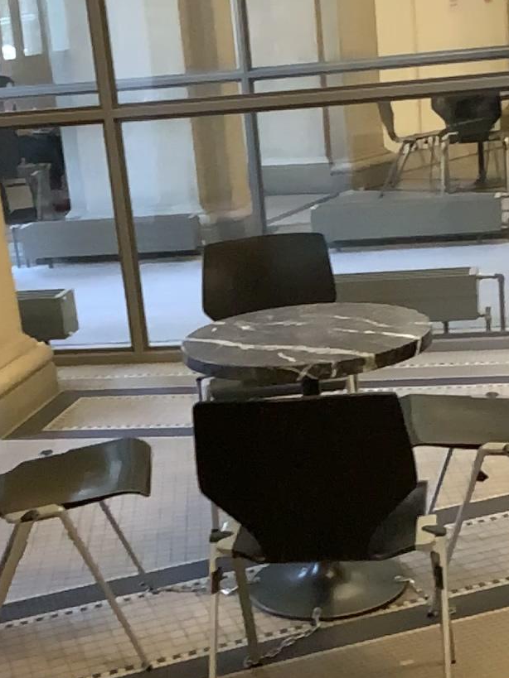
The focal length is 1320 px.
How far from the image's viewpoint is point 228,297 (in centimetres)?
429

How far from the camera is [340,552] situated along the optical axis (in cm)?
265

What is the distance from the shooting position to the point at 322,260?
14.5 feet

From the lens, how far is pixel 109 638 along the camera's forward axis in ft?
11.1
